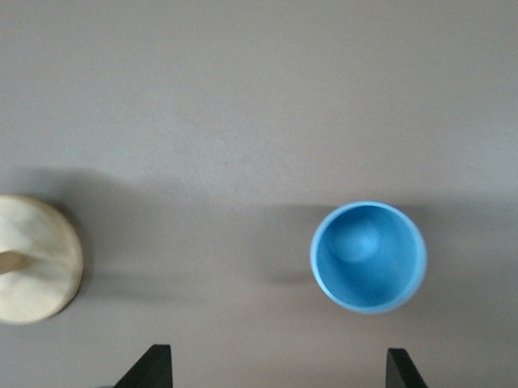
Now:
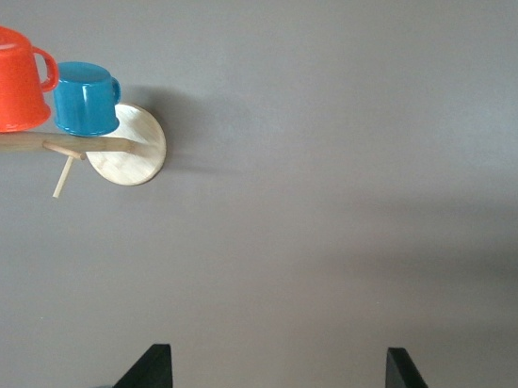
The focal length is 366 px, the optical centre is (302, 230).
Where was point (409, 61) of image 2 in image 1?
[474, 114]
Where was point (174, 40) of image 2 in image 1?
[91, 96]
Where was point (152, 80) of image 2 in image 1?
[58, 158]
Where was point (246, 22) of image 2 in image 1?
[204, 62]
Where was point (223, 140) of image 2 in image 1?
[173, 249]
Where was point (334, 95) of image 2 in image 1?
[352, 172]
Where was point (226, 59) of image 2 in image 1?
[174, 122]
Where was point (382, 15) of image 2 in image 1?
[427, 43]
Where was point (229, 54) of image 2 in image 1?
[178, 113]
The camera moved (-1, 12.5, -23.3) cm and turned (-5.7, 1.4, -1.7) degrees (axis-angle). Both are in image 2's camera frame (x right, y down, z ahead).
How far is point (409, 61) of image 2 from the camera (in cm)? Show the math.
Match in image 1: (474, 114)
Lens distortion: small
With the camera's turn undone = (474, 114) rotated by (5.7, -1.4, 1.7) degrees = (473, 79)
Parallax in x = 473 - 409 = 64 px
Pixels from centre = 473 - 302 = 171 px
Depth = (focal length * move right - pixels from centre * move ahead) / parallax = (366 * (-1) - 171 * (-23.3)) / 64 = (-366 - (-3984.3)) / 64 = 3618.3 / 64 = 56.5 cm
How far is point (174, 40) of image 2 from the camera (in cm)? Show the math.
Match in image 1: (91, 96)
Lens distortion: small
With the camera's turn undone = (91, 96) rotated by (5.7, -1.4, 1.7) degrees = (74, 44)
Parallax in x = 74 - 174 = -100 px
Pixels from centre = 74 - 302 = -228 px
Depth = (focal length * move right - pixels from centre * move ahead) / parallax = (366 * (-1) - (-228) * (-23.3)) / (-100) = (-366 - 5312.4) / (-100) = -5678.4 / (-100) = 56.8 cm
